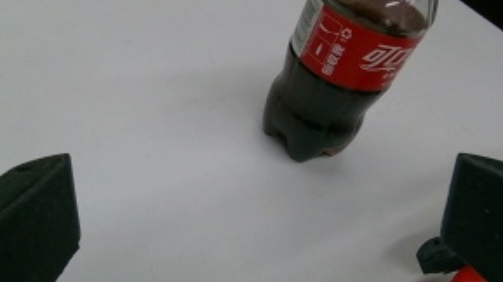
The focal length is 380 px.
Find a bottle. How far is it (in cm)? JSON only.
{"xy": [369, 11], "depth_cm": 17.2}
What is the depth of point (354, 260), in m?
0.21
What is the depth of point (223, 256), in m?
0.19
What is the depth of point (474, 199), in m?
0.09
